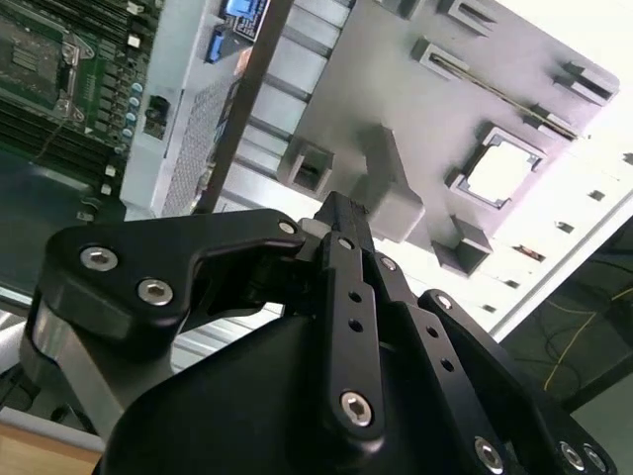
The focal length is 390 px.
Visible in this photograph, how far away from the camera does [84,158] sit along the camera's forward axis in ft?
1.168

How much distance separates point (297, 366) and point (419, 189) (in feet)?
1.030

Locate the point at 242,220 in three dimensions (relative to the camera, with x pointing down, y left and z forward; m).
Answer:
(-0.004, 0.019, 0.105)

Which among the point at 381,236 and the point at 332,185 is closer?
the point at 381,236

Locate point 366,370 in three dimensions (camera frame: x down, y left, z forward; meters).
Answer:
(0.025, -0.009, 0.071)

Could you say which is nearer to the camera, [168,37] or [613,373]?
[168,37]

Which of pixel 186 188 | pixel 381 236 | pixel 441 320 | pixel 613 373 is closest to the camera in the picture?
pixel 441 320

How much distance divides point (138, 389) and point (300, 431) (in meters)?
0.028

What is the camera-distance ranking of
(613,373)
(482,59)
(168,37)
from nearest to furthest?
(168,37) < (482,59) < (613,373)

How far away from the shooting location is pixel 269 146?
360 mm

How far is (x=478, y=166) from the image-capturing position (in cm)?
33.6

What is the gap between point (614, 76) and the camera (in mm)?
304

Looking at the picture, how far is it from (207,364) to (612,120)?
399 millimetres

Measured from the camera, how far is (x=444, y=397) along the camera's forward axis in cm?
7.2

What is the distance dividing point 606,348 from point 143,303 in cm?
197.9

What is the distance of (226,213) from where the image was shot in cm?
10.5

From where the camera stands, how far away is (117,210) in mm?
361

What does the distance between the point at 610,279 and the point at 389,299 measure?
160.0 cm

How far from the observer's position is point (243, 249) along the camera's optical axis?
0.097 m

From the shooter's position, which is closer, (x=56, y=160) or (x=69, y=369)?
(x=69, y=369)

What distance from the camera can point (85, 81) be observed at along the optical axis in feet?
1.050

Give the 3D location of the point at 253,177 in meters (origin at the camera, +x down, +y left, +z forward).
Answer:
(-0.056, 0.059, 0.376)

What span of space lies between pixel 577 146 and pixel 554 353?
1569 mm
